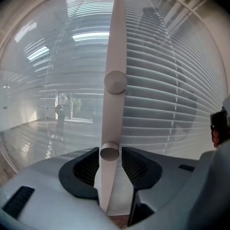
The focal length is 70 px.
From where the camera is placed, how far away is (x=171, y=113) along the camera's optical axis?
15.5 cm

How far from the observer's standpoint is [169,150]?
17.4 cm

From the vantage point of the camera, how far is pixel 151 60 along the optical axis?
0.431 ft

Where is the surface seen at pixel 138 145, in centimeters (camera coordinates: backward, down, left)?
(-16.0, 7.8, -6.1)

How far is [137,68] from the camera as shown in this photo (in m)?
0.126

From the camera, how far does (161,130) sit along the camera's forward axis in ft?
0.519

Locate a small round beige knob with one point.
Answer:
(110, 154)

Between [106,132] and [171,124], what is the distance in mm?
185

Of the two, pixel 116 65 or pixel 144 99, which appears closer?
pixel 116 65

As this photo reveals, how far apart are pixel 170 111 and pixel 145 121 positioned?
8.3cm

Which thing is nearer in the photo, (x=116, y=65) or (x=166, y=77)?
(x=116, y=65)

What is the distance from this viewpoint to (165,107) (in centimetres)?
15.4

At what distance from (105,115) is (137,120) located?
80 millimetres

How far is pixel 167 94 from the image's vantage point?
151 mm

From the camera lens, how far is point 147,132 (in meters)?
0.154

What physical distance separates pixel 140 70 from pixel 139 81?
0.027 metres

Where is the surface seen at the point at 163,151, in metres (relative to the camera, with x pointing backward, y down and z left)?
(-0.174, 0.113, -0.152)
